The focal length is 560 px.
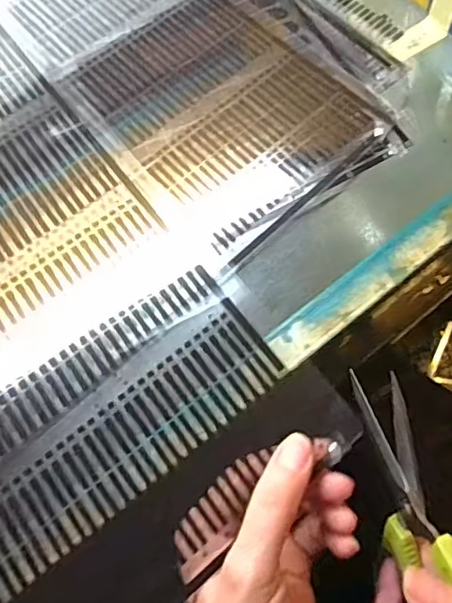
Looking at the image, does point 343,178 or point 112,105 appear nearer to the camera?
point 343,178

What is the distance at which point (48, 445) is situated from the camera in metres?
0.296

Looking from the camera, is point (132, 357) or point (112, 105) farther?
point (112, 105)

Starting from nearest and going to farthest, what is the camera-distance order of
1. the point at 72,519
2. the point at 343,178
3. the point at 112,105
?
1. the point at 72,519
2. the point at 343,178
3. the point at 112,105

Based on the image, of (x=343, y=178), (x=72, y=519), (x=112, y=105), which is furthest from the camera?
(x=112, y=105)

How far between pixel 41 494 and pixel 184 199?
16.3cm

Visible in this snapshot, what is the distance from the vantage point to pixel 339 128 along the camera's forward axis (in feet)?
1.085

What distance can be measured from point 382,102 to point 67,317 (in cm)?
22.2

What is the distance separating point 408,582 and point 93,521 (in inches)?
5.56

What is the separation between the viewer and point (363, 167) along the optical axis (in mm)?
322

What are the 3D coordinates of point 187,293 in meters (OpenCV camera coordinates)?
(-0.019, -0.006, 0.309)

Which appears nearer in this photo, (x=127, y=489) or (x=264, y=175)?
(x=127, y=489)

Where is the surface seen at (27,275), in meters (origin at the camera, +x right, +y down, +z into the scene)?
(-0.106, -0.017, 0.326)

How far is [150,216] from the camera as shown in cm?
32.9

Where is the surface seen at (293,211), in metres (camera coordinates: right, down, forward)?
(0.040, -0.053, 0.318)

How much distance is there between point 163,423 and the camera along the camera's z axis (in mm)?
290

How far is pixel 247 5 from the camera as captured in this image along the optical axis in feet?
1.236

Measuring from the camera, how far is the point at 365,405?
0.962 feet

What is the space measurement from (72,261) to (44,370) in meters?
0.060

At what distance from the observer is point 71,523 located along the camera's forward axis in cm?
28.4

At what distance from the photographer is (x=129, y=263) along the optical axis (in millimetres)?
321

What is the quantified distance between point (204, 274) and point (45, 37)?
8.54 inches
